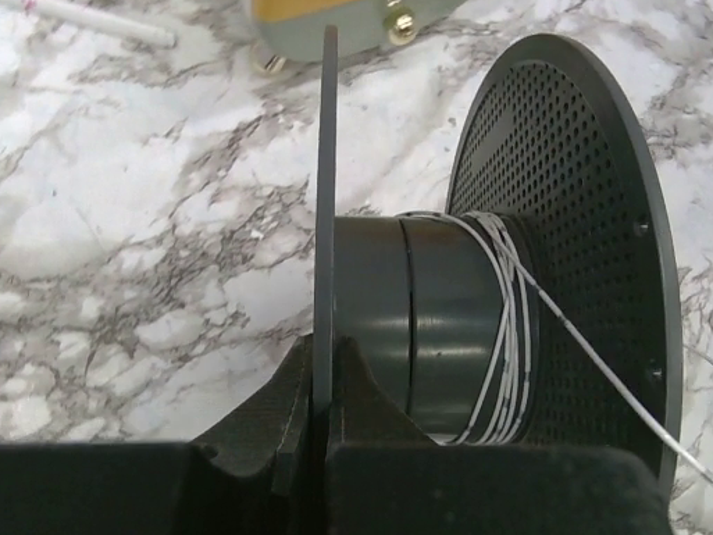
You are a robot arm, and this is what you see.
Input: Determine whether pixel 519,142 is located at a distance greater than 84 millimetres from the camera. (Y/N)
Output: Y
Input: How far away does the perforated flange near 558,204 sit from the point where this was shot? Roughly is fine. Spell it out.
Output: one hundred fifty-three millimetres
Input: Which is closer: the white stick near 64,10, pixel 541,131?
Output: pixel 541,131
